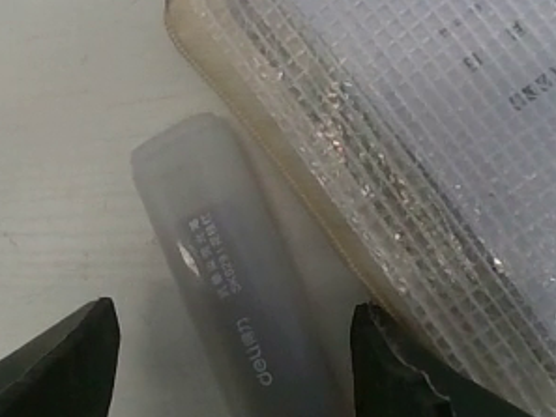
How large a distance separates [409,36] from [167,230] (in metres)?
0.063

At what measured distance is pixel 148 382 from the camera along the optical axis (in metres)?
0.162

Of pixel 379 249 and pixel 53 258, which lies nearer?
pixel 379 249

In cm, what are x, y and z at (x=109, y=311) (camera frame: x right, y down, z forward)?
(-3.3, 2.0, 14.3)

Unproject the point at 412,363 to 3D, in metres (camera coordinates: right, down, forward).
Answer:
(0.020, 0.023, 0.109)

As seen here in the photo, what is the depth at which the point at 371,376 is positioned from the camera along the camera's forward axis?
126 mm

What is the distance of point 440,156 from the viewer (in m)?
0.134

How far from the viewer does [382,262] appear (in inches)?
5.40

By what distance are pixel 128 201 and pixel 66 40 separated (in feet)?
0.132

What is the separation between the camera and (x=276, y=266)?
0.149 m

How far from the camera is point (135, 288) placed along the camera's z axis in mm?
163

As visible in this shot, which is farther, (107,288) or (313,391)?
(107,288)

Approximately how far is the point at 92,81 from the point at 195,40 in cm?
3.1

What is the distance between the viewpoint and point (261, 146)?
147mm

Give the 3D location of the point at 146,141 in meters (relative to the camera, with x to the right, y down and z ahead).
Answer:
(-0.028, -0.014, 0.159)

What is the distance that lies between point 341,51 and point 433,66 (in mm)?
17

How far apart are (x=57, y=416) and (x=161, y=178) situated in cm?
6.2

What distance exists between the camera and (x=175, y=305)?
16.0 centimetres

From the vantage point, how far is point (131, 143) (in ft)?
0.526

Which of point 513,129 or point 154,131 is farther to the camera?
point 154,131

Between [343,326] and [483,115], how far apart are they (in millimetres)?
48
